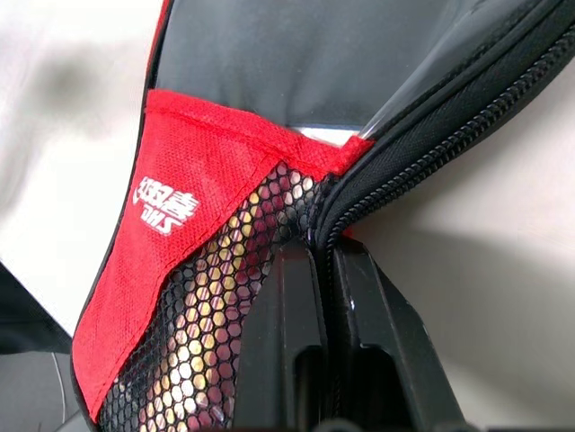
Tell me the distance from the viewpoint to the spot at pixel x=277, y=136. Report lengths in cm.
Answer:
Roughly 10.6 cm
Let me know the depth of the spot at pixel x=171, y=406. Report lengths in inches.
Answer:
Roughly 3.8 in
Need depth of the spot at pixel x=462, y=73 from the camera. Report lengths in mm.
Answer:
Roughly 71 mm
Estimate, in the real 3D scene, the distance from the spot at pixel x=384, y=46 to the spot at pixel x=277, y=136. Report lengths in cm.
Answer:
Roughly 4.1 cm
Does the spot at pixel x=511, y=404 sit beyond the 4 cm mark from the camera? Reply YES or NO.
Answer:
YES
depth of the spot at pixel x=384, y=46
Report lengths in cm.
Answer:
Roughly 10.4 cm
